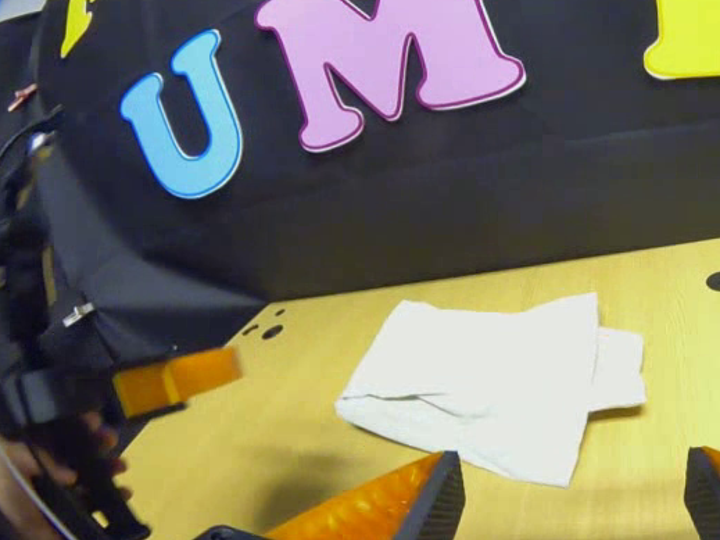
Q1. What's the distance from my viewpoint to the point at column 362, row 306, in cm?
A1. 83.9 centimetres

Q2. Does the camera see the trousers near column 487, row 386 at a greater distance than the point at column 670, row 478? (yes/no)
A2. Yes

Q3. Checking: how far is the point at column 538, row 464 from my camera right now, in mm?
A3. 339 millimetres

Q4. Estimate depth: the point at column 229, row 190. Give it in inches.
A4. 33.7 inches

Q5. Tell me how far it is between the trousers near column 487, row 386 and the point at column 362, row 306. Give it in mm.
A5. 415 millimetres

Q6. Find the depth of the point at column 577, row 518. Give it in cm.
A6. 27.2 centimetres

